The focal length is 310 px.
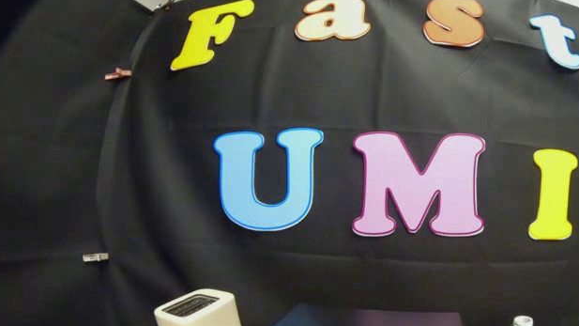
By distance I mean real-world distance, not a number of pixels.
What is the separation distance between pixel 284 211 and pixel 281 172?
125mm

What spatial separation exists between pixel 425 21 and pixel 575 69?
0.562m

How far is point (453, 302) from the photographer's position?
0.662 meters

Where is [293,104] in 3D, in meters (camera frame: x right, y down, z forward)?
(0.002, -0.195, 0.901)

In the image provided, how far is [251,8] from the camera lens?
3.444 feet

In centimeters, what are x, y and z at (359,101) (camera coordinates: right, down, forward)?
(18.8, -20.1, 84.7)

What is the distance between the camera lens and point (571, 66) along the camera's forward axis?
26.83 inches

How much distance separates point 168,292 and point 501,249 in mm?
1082

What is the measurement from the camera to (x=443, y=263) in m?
0.693

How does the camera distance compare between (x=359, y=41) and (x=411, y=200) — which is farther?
(x=359, y=41)

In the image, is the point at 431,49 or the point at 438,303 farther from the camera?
the point at 431,49

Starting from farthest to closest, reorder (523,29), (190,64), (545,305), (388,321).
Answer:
(190,64), (523,29), (545,305), (388,321)

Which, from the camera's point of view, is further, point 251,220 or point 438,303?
point 251,220

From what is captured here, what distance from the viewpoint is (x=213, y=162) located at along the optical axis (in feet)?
3.091

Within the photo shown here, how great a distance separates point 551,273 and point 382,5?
1.138m

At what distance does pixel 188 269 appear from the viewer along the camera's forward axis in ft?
2.951

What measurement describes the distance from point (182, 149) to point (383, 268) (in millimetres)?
752

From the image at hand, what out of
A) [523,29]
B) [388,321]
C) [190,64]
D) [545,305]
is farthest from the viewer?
[190,64]

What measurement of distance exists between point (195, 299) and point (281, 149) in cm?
51.1

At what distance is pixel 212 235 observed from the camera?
903 mm

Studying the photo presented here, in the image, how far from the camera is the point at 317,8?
96.5 centimetres

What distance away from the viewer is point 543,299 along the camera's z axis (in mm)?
575

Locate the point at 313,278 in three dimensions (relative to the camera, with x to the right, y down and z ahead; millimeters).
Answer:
(52, 357, 789)
